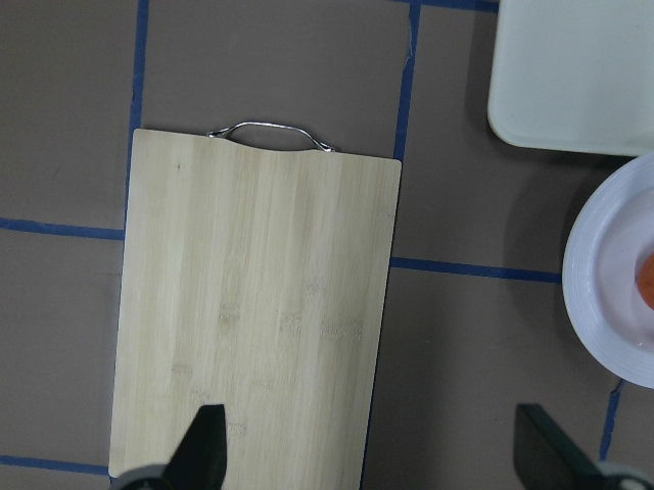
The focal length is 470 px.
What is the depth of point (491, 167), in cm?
43.7
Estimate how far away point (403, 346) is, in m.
0.455
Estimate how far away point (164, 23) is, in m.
0.422
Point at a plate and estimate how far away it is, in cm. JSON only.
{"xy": [609, 245], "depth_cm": 42.8}
